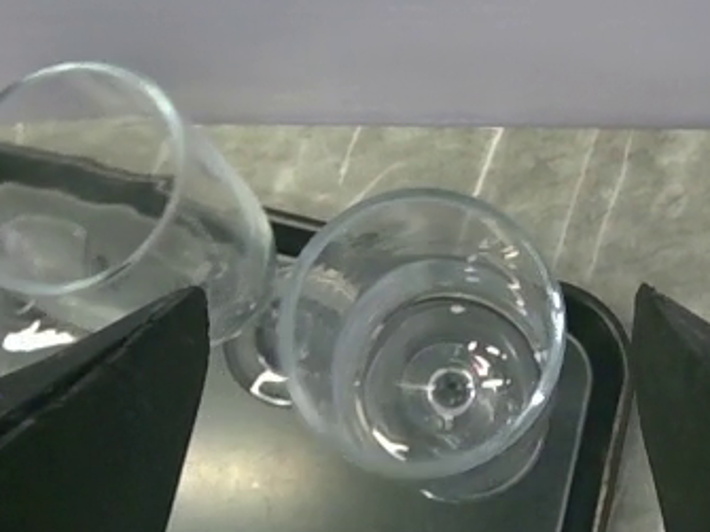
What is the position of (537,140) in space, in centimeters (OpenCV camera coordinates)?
(8.8, -6.0, 39.2)

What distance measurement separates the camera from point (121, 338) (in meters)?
0.121

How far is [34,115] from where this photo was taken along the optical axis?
18.7 centimetres

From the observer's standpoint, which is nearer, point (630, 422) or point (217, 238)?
point (217, 238)

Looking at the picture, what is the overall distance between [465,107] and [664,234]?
0.110m

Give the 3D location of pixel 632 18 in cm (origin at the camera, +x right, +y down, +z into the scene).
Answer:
(10.5, -9.4, 30.1)

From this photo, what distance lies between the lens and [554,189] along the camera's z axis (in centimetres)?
38.5

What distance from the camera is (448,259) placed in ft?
0.753

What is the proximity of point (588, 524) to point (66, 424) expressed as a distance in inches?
11.05

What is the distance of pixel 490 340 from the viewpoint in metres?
0.232

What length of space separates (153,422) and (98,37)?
0.262 m

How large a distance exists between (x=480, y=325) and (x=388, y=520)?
0.161 m

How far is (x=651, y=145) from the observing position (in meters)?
0.382

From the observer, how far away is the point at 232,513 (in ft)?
1.227

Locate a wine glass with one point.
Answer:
[424,340]

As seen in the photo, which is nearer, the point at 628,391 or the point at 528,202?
the point at 628,391

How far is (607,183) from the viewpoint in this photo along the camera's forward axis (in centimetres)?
38.2

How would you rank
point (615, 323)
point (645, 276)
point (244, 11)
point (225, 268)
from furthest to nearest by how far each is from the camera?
point (645, 276) → point (615, 323) → point (244, 11) → point (225, 268)
